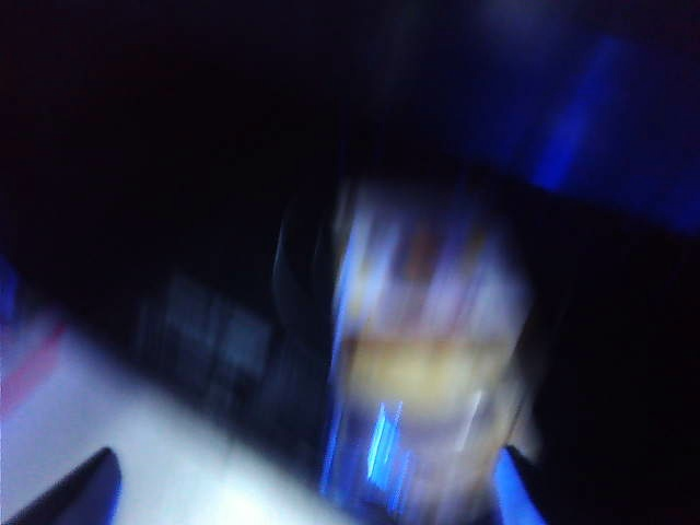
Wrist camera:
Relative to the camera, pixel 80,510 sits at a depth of 0.07 meters.
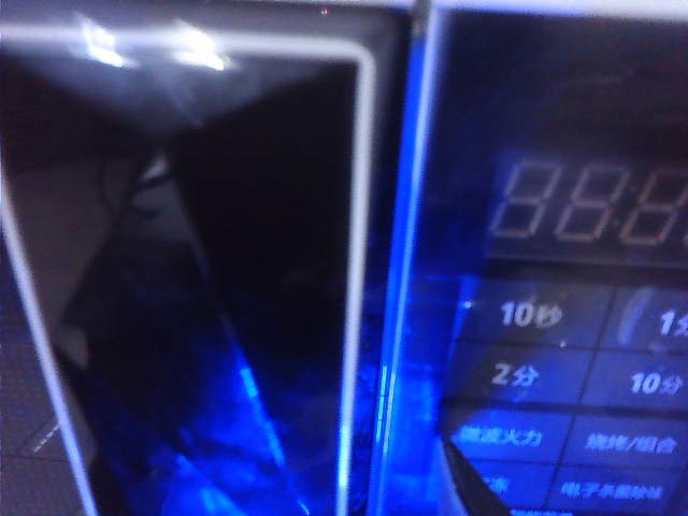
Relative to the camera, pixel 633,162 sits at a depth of 0.08 meters.
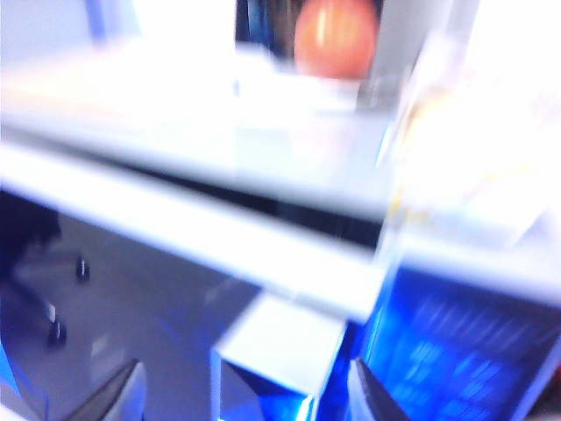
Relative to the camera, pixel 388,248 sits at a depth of 0.18 meters.
